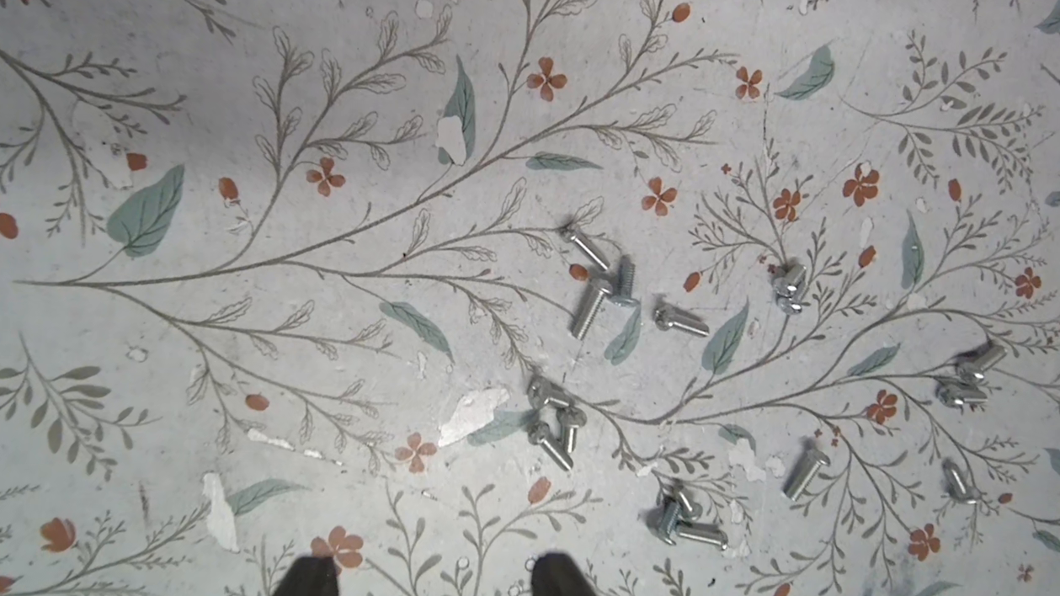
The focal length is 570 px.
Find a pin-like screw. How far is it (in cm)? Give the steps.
Position in the image: (597, 291)
Edges: (576, 336), (604, 279)
Span in pixels = sqrt((604 - 576)**2 + (336 - 279)**2) = 64 px
Real span ~ 2.3 cm
Depth = focal length * real span / span in pixels = 570 * 2.3 / 64 = 20.5 cm
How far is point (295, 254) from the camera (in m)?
0.198
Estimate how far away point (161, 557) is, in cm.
20.4
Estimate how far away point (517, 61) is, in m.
0.202
